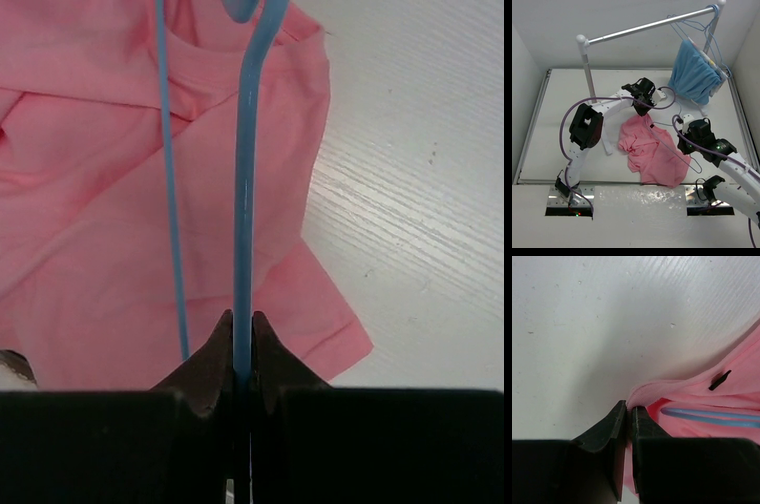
**How much is the distance from the surface at (266, 274) to the surface at (312, 351)? Report lengths in mm. Answer in JSON.**
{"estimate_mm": 60}

**Depth estimate for the surface at (77, 44), please. Report lengths in mm. Answer in JSON.**
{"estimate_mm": 216}

**Depth estimate for the surface at (471, 261), please. Report lengths in mm. Answer in JSON.**
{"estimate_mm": 245}

**Straight-line distance, the surface at (471, 261) to the surface at (323, 159)? Report lengths in mm. Answer in JSON.**
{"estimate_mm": 107}

**the camera and the surface at (483, 24) more than 500 mm apart? Answer in JSON.**
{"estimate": false}

